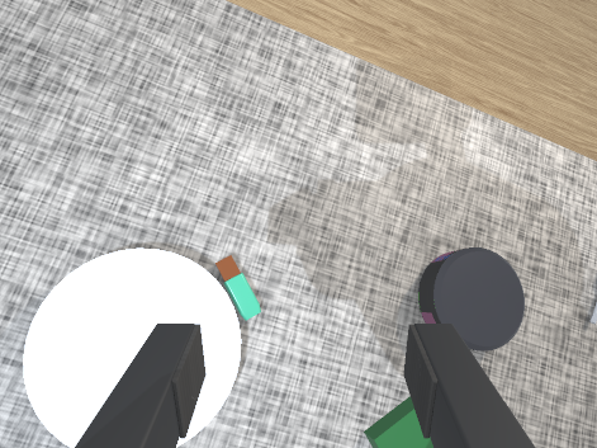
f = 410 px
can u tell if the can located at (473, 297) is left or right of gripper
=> The can located at (473, 297)? right.
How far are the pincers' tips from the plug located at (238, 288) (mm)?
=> roughly 241 millimetres
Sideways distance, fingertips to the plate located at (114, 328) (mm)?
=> Approximately 139 millimetres to the left.
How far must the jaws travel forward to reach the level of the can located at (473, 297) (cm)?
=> About 22.5 centimetres along the axis.
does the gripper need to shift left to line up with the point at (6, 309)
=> yes
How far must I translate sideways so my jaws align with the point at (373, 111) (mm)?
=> Maybe 65 millimetres to the right.
